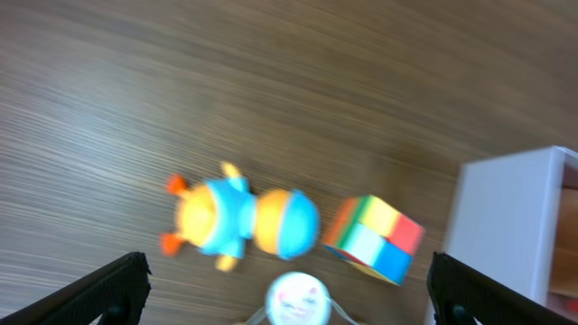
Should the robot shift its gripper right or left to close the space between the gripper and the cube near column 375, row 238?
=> right
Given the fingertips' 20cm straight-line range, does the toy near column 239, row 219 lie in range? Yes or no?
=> yes
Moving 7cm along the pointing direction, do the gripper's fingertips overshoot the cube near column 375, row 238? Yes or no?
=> no
